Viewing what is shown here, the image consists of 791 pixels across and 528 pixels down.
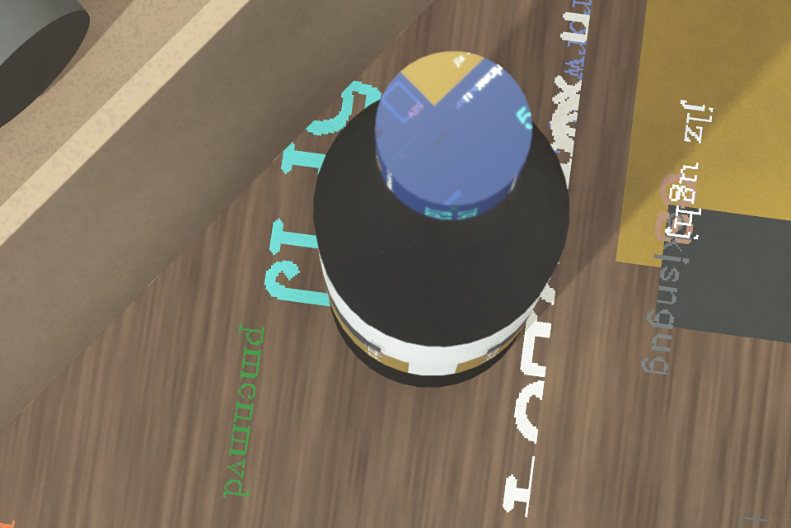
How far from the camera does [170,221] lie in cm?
59.6

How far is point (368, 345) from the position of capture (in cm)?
57.3

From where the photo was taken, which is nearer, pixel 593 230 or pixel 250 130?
pixel 250 130

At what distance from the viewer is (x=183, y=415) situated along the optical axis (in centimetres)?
63.7

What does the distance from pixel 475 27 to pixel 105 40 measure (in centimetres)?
11.1

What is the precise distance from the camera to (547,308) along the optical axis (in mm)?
642

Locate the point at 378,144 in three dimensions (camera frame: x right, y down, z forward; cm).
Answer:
(-0.3, -2.3, 41.4)

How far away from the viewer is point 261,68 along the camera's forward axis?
54.0 cm

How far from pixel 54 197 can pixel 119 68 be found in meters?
0.177

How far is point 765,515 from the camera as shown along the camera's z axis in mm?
634

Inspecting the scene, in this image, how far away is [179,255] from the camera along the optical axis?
2.113ft

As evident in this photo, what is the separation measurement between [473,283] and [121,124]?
85 millimetres

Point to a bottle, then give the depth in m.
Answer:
[439,221], 0.435 m

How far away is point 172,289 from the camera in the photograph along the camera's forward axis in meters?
0.643

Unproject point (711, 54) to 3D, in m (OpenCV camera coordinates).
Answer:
(0.095, -0.063, 0.653)

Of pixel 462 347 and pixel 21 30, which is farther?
pixel 21 30

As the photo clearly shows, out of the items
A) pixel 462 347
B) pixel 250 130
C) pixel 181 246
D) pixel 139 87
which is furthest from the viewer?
pixel 181 246

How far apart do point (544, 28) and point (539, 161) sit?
174 millimetres
